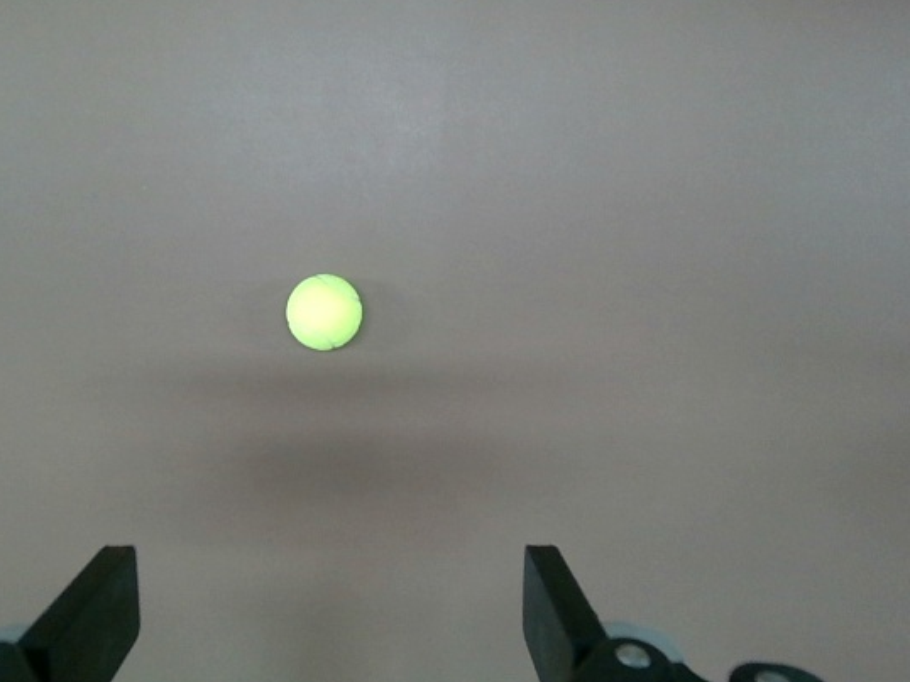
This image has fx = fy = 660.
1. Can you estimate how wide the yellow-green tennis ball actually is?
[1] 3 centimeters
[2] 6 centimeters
[2] 6 centimeters
